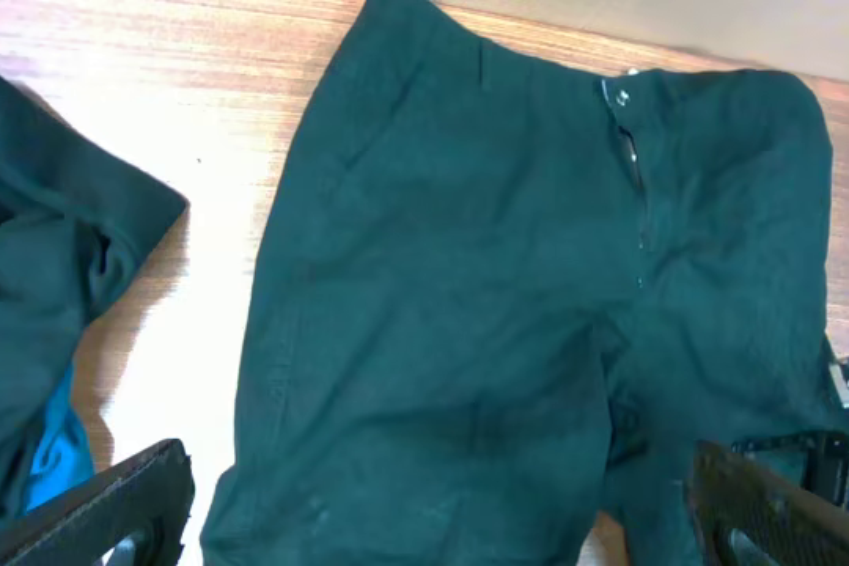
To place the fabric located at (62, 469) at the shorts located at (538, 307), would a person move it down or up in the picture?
up
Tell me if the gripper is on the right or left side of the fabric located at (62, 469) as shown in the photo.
right
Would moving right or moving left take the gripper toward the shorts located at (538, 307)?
right
